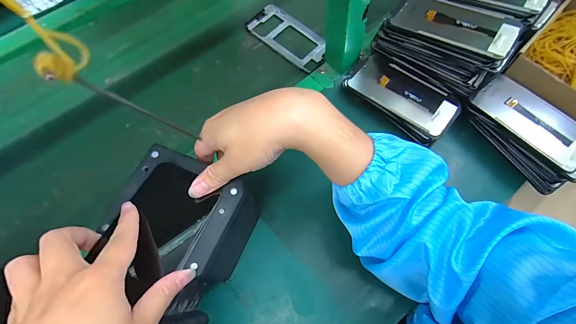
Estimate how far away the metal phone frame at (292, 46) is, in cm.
51.9
